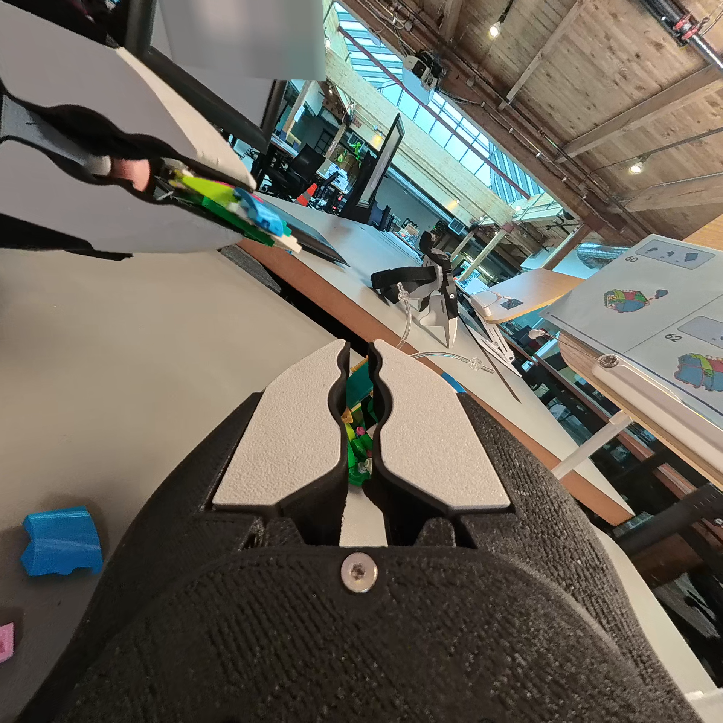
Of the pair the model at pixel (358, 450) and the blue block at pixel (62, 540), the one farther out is the model.
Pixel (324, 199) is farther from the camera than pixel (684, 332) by 4.588 metres.
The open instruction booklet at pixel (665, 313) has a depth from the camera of 0.246 metres.
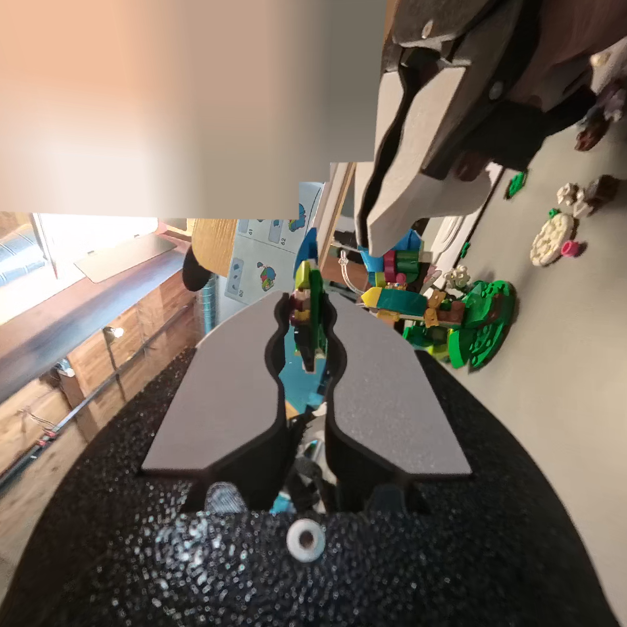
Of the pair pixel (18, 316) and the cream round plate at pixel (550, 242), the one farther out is pixel (18, 316).
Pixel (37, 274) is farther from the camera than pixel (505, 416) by 1.904 metres.
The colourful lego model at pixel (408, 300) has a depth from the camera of 0.233 metres.
